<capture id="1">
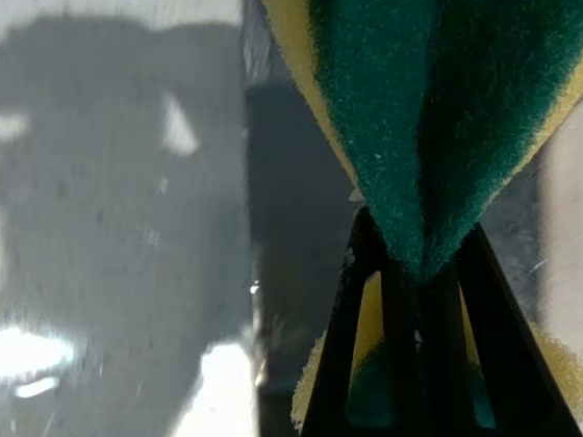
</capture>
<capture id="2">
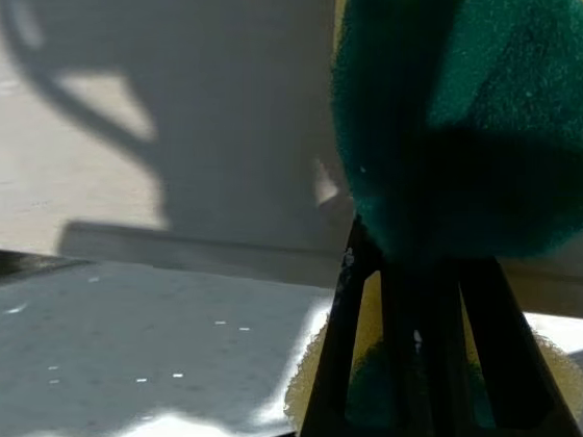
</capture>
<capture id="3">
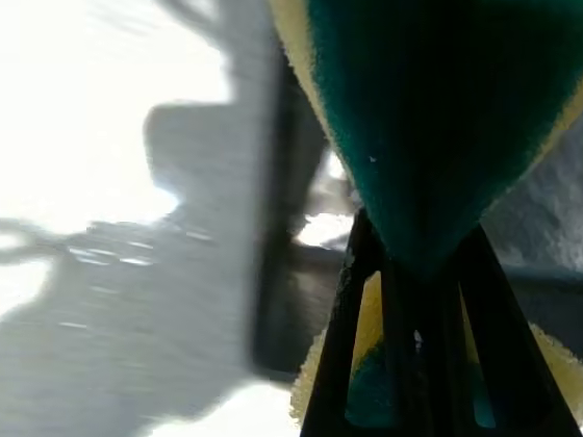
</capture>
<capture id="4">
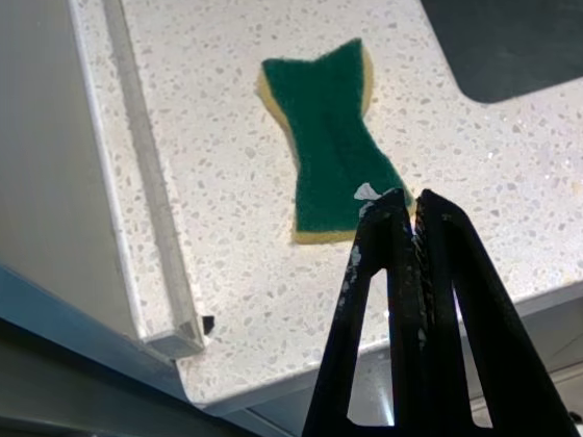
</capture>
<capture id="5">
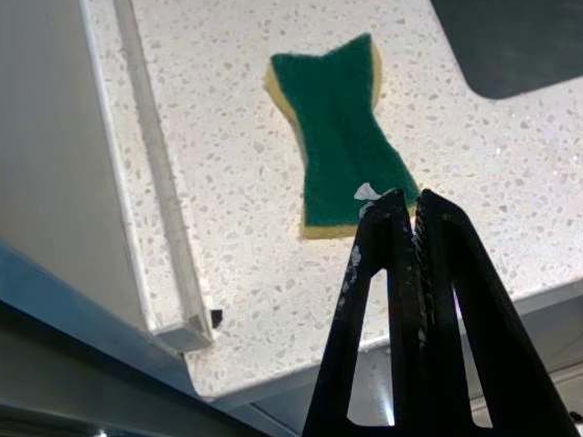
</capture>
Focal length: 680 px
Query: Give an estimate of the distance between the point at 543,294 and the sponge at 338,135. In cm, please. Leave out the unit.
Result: 12.2
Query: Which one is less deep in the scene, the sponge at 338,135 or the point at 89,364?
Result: point at 89,364
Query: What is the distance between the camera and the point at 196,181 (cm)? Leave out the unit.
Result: 34.0
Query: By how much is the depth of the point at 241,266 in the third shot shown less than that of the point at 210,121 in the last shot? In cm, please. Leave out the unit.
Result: 5.9
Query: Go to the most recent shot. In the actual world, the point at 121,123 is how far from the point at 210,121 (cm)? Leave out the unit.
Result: 5.6
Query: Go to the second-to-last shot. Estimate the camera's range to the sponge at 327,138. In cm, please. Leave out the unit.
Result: 33.1
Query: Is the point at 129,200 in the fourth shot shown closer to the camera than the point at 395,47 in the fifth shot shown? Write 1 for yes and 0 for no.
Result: 1
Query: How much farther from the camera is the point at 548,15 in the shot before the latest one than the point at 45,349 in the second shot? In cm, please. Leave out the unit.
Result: 32.1
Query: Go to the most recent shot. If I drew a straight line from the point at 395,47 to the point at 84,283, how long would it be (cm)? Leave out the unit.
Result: 20.9
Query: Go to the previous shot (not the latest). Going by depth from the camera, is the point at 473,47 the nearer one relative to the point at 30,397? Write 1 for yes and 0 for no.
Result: 0
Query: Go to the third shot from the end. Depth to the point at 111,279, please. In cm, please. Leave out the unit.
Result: 29.2
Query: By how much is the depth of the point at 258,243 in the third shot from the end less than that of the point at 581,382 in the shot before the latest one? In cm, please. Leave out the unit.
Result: 72.1
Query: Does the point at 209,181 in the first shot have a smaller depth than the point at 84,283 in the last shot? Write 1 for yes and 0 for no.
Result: 0
